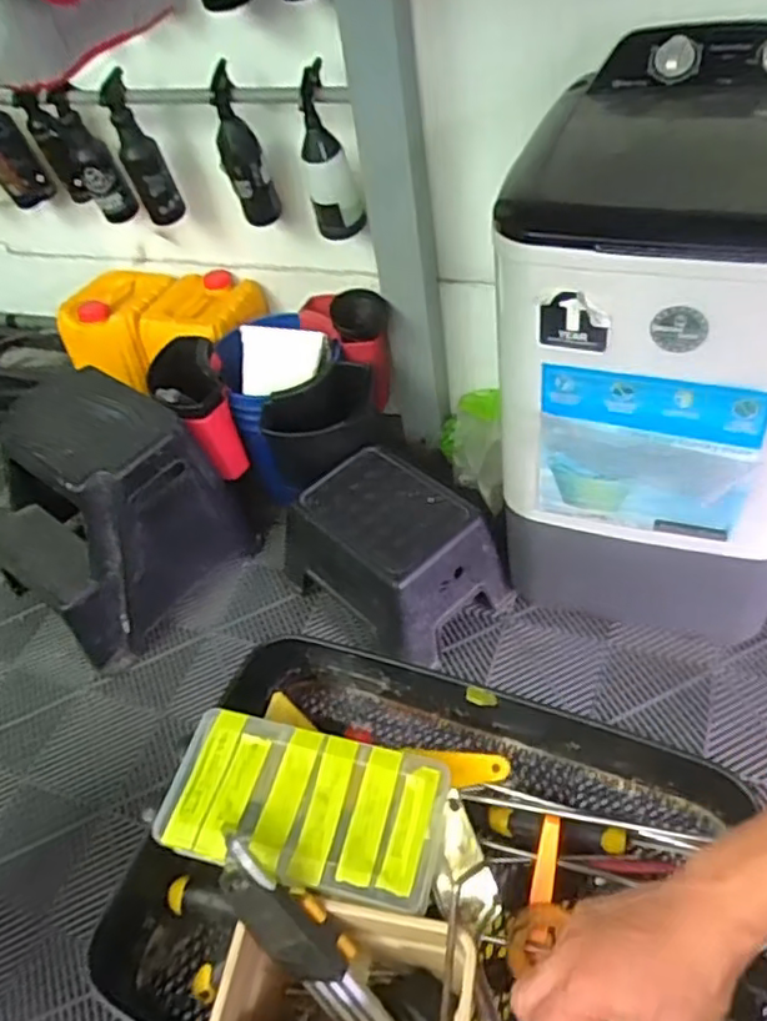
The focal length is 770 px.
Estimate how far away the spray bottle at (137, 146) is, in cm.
157.0
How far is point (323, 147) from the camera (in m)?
1.393
